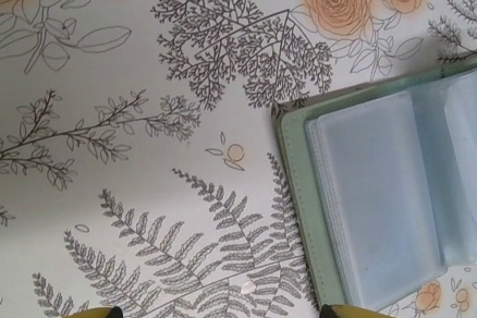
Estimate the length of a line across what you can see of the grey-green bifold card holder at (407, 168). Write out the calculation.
Physical span ≈ 9.7 cm
Edges: (395, 80), (448, 265)
Span in pixels = sqrt((448 - 395)^2 + (265 - 80)^2) = 192 px
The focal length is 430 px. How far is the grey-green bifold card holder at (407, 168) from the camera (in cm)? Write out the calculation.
Distance = focal length * physical span / span in pixels = 430 * 9.7 / 192 = 21.7 cm
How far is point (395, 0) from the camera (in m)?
0.21
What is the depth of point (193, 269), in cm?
17.3
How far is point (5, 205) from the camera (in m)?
0.15
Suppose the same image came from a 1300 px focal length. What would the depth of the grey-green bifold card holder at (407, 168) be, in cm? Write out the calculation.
Distance = focal length * physical span / span in pixels = 1300 * 9.7 / 192 = 65.7 cm
